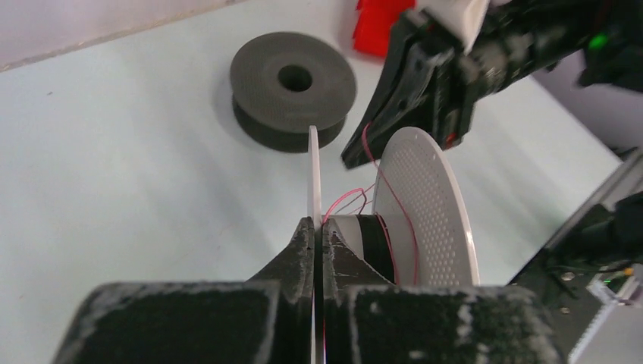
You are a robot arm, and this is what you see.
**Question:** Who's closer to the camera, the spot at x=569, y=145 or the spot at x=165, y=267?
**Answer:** spot at x=165, y=267

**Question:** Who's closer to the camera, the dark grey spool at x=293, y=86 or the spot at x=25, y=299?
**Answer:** spot at x=25, y=299

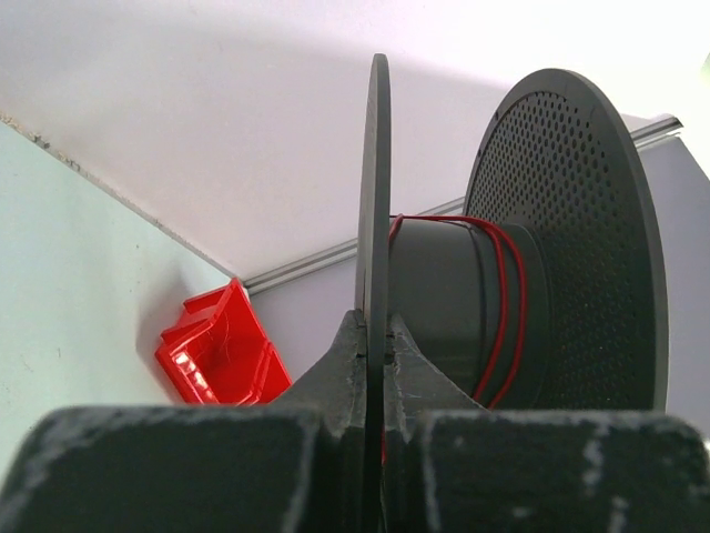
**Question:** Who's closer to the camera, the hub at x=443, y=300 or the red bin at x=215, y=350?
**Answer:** hub

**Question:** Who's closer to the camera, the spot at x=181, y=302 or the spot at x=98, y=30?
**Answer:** spot at x=98, y=30

